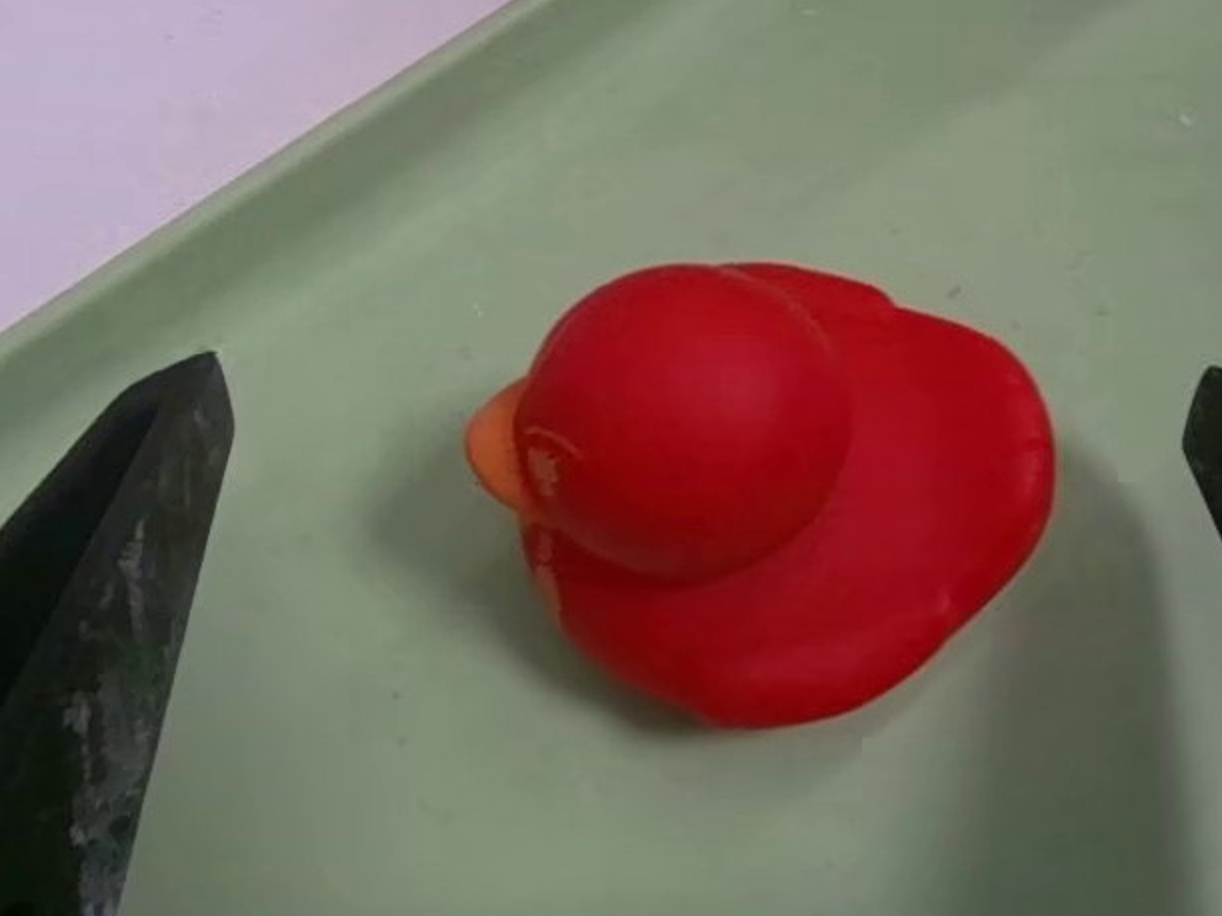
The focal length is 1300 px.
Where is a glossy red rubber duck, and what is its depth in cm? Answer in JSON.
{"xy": [787, 495], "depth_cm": 10.6}
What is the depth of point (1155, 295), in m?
0.15
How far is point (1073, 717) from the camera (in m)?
0.13
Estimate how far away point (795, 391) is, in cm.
10.4
